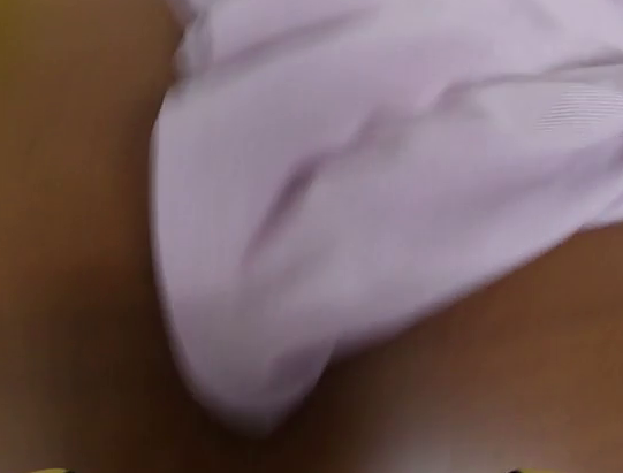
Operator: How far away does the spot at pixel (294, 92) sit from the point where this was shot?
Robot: 0.167 m.
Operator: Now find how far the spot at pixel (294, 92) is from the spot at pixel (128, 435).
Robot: My estimate is 0.127 m.
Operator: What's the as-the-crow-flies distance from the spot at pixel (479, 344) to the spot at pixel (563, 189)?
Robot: Around 0.074 m, point to point.
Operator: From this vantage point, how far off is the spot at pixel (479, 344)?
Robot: Roughly 0.158 m from the viewpoint.
